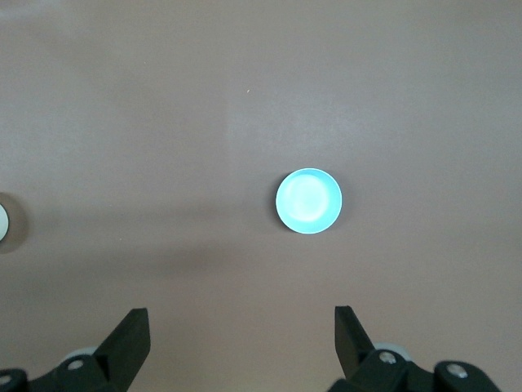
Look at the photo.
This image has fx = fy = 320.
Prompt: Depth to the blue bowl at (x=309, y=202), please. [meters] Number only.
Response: 0.608

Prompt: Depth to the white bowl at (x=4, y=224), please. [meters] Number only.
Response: 0.595

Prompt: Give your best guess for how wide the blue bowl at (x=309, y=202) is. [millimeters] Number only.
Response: 124

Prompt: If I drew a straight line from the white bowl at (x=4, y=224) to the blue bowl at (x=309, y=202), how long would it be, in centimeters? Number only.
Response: 58.3

